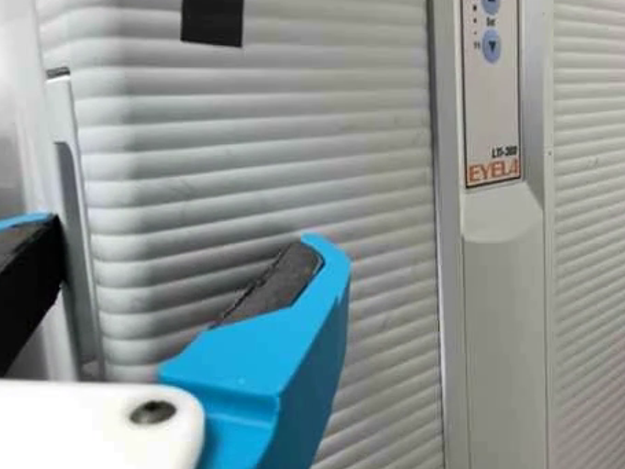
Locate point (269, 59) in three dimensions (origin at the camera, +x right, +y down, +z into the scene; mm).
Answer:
(-9, -36, 127)

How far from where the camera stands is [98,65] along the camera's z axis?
106 millimetres

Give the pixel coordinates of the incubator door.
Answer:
[305,164]

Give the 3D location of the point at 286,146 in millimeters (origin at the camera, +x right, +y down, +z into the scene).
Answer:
(-6, -19, 131)

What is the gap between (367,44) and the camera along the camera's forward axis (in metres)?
0.14

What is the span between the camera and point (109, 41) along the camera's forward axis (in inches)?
4.18

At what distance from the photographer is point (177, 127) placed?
11.4 cm

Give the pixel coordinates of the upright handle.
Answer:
(72,201)

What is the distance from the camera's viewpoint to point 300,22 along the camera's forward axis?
0.13 m

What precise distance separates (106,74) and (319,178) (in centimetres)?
5.1

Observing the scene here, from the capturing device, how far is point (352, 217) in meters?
0.15

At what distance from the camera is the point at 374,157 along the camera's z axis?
0.488ft

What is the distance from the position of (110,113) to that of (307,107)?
4.4 centimetres

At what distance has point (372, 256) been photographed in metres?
0.15
